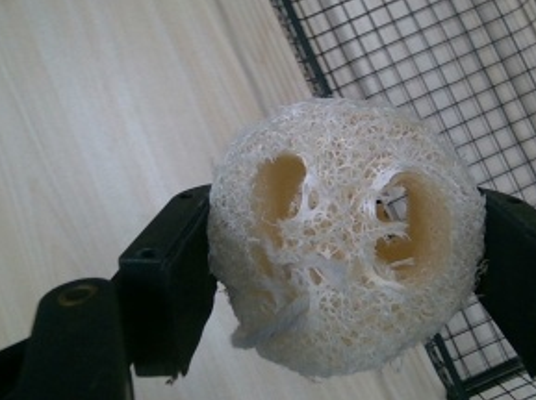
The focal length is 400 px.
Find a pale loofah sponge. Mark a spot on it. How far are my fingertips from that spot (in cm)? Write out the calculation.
Where the fingertips would meet: at (335, 212), depth ~ 11.2 cm
Pale loofah sponge: at (344, 263), depth ~ 7.9 cm
Ahead = object depth - fingertip depth = 7.9 - 11.2 = -3.3 cm
Right of the fingertips ~ -0.1 cm
Down from the fingertips ~ 0.8 cm
Total distance = sqrt(ahead**2 + right**2 + down**2) = sqrt((-3.3)**2 + (-0.1)**2 + 0.8**2) = 3.4 cm
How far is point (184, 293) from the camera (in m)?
0.074
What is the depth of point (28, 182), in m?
0.257
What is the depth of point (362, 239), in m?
0.079
